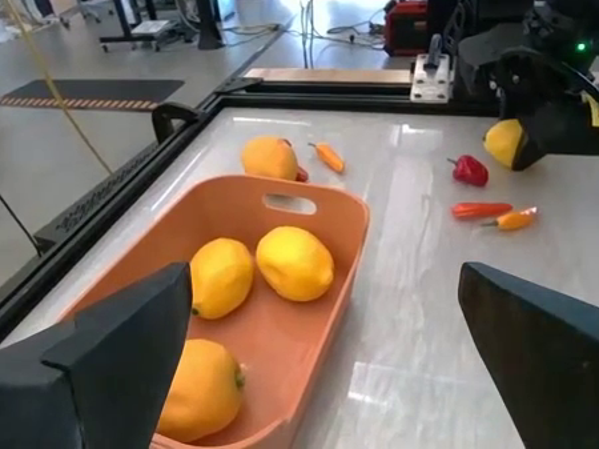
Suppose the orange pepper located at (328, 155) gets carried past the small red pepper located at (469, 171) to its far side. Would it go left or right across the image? Right.
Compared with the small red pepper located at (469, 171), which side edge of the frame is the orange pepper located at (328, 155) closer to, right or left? Left.
